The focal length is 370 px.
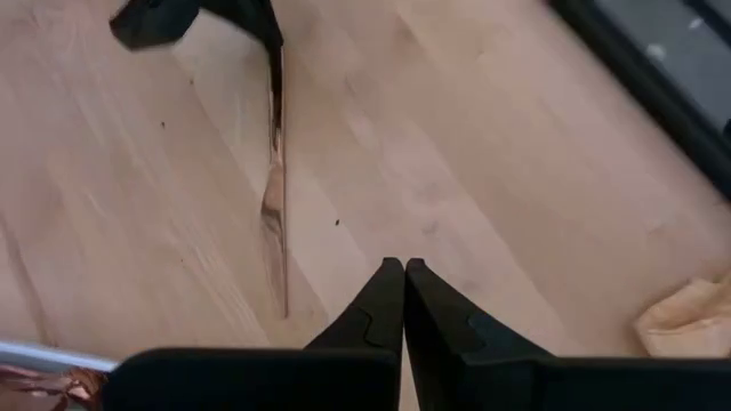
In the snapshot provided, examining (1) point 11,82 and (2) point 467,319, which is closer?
(2) point 467,319

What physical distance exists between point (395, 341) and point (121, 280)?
12.02 inches

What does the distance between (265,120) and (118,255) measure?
0.161 m

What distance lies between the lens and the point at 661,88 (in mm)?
286

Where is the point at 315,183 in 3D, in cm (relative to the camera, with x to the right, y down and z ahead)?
(-4.1, -2.0, 30.0)

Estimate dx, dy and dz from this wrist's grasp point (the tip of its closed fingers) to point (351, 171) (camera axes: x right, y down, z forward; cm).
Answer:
(-2.3, -4.7, 19.1)

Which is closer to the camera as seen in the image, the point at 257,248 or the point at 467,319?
the point at 467,319

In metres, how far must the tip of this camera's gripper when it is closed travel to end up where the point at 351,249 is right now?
0.179

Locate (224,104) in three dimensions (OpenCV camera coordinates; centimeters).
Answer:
(-12.4, -8.9, 31.9)

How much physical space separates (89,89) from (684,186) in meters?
0.506

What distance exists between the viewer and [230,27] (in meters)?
0.336

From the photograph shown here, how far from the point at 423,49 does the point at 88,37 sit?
31.1 centimetres

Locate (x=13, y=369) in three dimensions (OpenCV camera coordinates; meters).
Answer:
(-0.261, 0.119, 0.271)

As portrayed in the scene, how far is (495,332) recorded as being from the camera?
6.4cm

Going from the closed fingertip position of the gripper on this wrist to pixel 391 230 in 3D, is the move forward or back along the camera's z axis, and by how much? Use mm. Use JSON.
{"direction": "forward", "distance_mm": 179}

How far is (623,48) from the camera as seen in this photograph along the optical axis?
29.7 centimetres

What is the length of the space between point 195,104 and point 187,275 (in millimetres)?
147

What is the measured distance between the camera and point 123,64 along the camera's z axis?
13.11 inches

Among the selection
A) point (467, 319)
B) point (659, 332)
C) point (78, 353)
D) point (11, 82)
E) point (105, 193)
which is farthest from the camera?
point (11, 82)

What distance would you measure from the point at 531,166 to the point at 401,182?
0.105 meters

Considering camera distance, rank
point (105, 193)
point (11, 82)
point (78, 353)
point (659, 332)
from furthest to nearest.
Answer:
point (11, 82) → point (105, 193) → point (78, 353) → point (659, 332)

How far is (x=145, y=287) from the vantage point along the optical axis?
11.31 inches

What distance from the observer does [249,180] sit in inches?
11.92

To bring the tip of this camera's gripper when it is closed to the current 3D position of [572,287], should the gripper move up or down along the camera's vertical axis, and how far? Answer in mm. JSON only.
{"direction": "down", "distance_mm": 41}

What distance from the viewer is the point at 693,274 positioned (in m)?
0.268

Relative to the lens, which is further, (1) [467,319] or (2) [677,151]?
(2) [677,151]

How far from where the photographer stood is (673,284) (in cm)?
26.7
